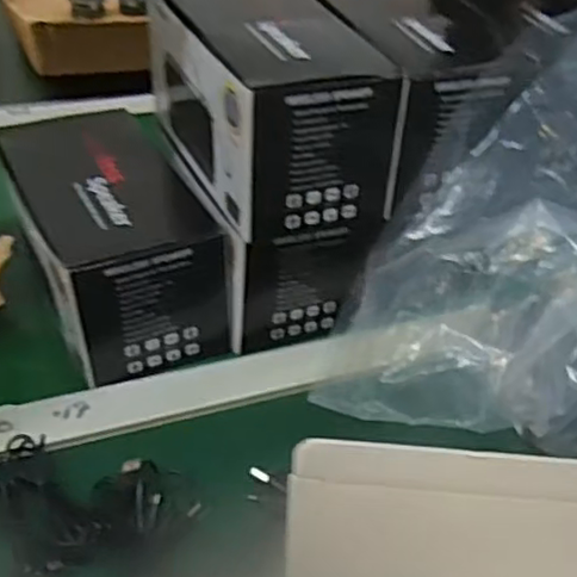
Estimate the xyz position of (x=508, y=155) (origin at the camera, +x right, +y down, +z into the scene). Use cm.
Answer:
(11.8, -7.1, 41.7)

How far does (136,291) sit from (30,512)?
14.9cm

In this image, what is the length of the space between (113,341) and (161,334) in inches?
1.25

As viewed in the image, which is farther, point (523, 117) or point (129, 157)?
point (129, 157)

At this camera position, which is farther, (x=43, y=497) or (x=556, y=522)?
(x=43, y=497)

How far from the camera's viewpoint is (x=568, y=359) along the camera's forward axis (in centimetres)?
41.9

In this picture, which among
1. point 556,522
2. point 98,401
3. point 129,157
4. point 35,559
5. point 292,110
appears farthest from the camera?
point 129,157

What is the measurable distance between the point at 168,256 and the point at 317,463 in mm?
307

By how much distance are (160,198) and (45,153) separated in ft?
0.291

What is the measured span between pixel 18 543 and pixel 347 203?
288mm

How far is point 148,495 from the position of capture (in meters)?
0.437

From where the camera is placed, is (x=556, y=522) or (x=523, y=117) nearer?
(x=556, y=522)

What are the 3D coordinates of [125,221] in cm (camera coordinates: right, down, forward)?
(-10.5, -4.2, 52.4)

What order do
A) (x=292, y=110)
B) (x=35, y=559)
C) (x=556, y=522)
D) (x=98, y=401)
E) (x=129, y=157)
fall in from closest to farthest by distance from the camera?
(x=556, y=522) → (x=35, y=559) → (x=292, y=110) → (x=98, y=401) → (x=129, y=157)

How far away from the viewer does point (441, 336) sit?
449 mm

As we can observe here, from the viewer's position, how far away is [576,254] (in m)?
0.423

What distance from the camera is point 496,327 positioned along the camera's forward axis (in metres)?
0.528

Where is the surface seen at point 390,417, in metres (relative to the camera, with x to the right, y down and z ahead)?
(0.064, 0.082, 0.479)

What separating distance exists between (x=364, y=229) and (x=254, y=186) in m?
0.099

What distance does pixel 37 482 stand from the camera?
1.510ft

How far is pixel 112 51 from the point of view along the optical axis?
0.894 metres

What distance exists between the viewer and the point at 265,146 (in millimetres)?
477

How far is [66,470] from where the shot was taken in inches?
18.50
